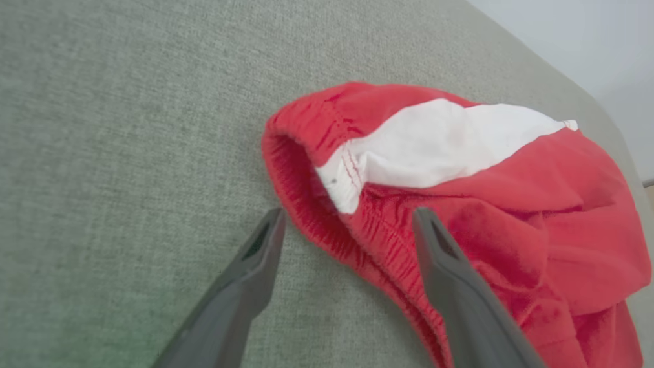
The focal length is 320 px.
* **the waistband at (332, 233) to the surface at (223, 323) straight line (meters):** 0.068
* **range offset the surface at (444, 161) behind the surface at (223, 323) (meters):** 0.074
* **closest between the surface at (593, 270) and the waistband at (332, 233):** waistband at (332, 233)
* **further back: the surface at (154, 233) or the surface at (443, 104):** surface at (443, 104)
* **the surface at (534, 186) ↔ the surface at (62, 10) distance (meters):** 0.233
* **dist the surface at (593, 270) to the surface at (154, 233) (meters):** 0.230
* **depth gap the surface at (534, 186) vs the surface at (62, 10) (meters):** 0.063
